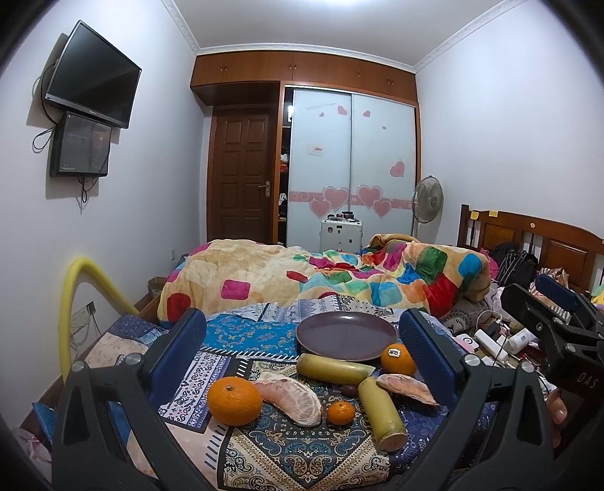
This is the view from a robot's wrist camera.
From the lens, the spot at [134, 244] is about 1.34 metres away.
In this image, the depth of the spot at [351, 223] is roughly 1.93 metres.
Given the spot at [387, 377] and the spot at [429, 252], the farther one from the lens is the spot at [429, 252].
The 3D distance between the spot at [274, 90] and the spot at [351, 223] comes to 1.70 metres.
From the look of it, the spot at [274, 90] is 2.15 metres from the camera.
distance from the spot at [296, 123] to the spot at [387, 377] is roughly 2.32 metres
